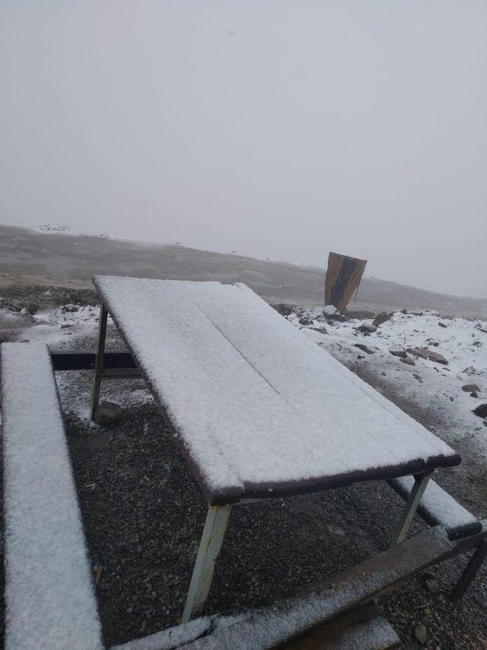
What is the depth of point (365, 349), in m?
6.664
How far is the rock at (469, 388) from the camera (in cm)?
565.6
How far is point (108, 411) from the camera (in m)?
3.590
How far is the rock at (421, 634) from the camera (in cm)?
214.3
